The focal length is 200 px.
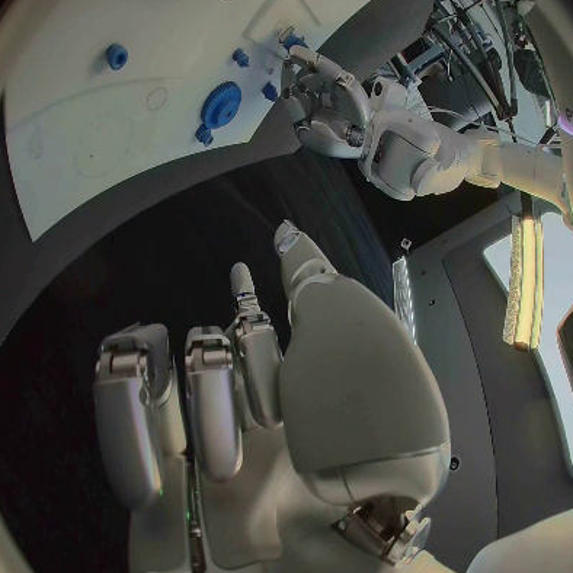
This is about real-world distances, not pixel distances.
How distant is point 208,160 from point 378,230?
9.318ft

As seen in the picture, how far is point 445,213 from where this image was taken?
2.130 meters

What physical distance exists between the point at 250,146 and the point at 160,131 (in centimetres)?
29.6

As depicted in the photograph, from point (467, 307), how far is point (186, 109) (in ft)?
7.130

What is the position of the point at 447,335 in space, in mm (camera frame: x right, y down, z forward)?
(1438, 322, 1377)

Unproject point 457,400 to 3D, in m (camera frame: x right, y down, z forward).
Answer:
(1.244, 0.640, 0.993)

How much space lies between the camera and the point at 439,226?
2.240 metres

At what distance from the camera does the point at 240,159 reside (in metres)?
0.463

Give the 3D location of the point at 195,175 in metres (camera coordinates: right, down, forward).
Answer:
(-0.181, -0.180, 0.350)

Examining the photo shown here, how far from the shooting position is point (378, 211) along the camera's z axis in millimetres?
2586

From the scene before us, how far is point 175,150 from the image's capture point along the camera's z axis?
233 millimetres

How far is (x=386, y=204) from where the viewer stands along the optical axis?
248.7 centimetres

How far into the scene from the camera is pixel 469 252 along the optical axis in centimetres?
169.0

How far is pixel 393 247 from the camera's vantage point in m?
2.714

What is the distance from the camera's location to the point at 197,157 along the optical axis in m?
0.310

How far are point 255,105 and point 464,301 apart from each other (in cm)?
212.3
